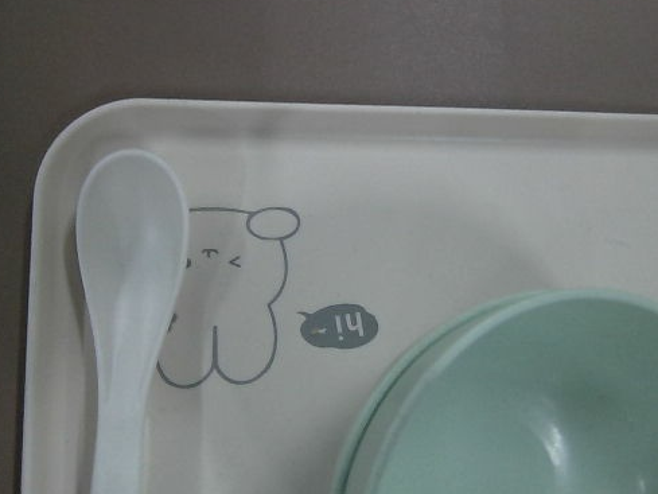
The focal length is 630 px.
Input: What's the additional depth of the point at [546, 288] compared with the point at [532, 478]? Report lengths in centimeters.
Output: 3.5 centimetres
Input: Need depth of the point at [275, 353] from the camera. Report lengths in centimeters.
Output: 22.5 centimetres
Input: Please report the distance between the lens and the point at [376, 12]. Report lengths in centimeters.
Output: 24.4 centimetres
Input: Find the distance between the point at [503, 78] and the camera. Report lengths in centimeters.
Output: 25.1 centimetres
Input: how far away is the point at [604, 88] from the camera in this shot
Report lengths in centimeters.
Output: 25.7 centimetres
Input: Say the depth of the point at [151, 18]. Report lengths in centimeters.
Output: 23.0 centimetres
